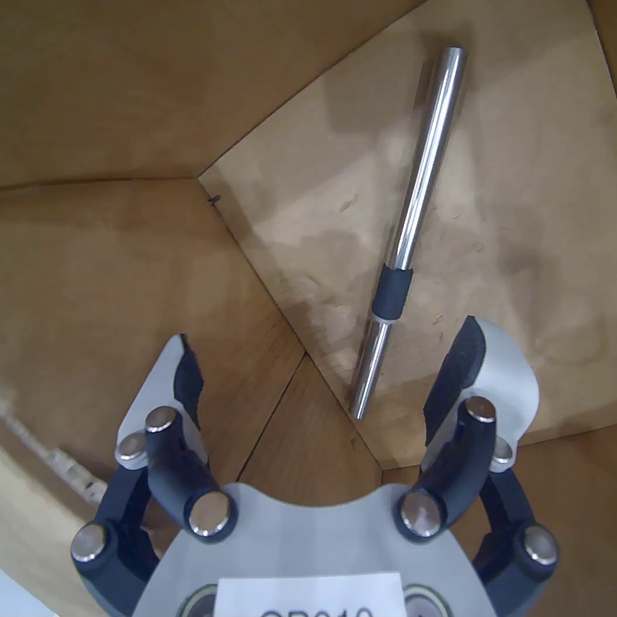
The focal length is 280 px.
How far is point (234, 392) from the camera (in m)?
0.16
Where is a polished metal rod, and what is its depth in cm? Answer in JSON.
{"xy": [444, 89], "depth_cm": 12.8}
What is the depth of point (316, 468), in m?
0.20
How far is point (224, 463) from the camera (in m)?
0.14
